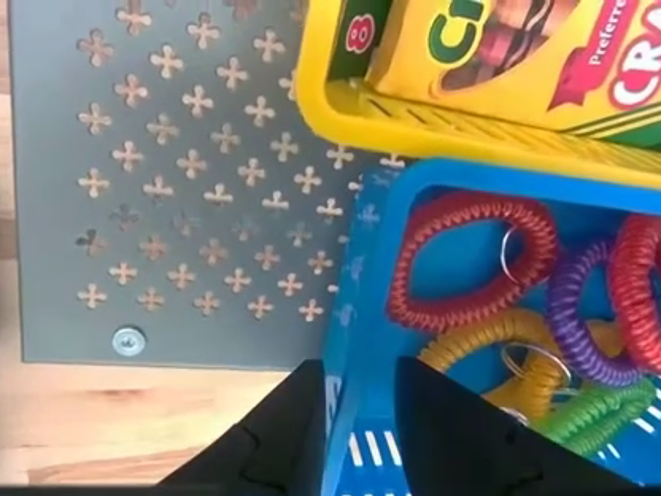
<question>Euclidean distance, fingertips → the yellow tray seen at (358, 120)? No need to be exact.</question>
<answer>5 centimeters</answer>
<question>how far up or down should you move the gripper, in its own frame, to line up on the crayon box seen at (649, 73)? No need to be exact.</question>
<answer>up 6 centimeters</answer>
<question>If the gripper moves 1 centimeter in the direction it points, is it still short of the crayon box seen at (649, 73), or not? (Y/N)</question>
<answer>Y</answer>
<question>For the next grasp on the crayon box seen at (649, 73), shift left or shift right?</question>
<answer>right</answer>
